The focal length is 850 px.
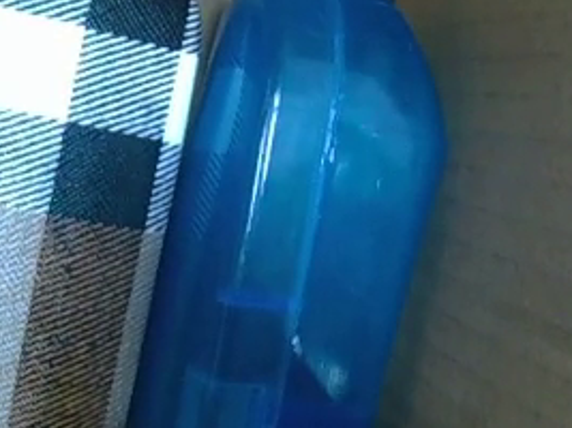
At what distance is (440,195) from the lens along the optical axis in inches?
5.53

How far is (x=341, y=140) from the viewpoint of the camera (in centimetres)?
12.6

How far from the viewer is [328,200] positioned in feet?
0.416

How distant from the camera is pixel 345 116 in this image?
12.6 centimetres

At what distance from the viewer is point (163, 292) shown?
0.469 feet

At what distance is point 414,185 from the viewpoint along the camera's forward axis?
0.133 meters

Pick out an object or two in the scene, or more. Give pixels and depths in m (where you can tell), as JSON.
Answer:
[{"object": "blue hard case", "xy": [292, 221], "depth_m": 0.126}, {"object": "box", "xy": [568, 95]}]

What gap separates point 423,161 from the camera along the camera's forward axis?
0.438ft

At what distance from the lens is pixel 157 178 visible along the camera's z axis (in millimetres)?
146
